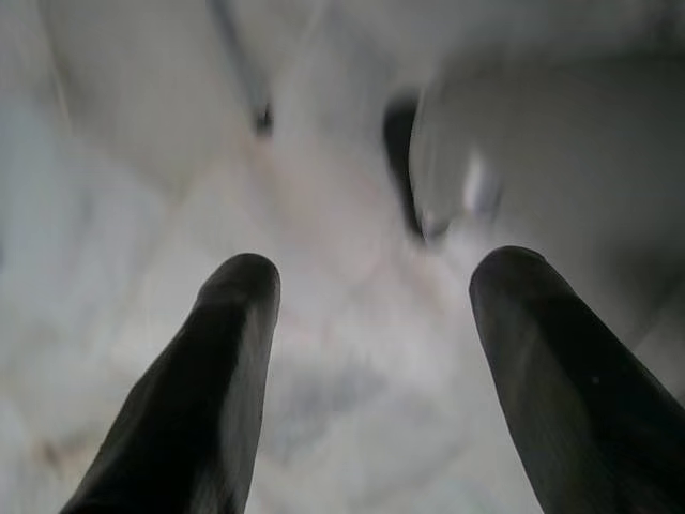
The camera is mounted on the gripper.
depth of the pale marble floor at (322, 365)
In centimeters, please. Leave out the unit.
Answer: 63
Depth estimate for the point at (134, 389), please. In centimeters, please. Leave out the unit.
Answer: 6
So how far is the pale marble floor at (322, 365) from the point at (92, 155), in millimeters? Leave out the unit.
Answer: 417
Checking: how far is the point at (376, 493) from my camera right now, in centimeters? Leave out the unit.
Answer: 71
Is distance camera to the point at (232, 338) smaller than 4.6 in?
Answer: Yes
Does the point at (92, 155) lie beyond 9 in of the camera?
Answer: Yes
